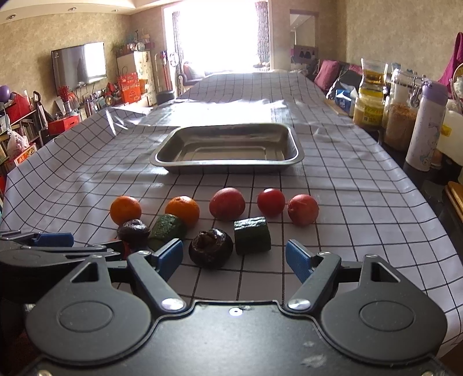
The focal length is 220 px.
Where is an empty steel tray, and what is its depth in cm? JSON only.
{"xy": [298, 150], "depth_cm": 33.2}
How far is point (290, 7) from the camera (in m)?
2.867
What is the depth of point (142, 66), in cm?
345.3
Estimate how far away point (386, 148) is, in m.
0.404
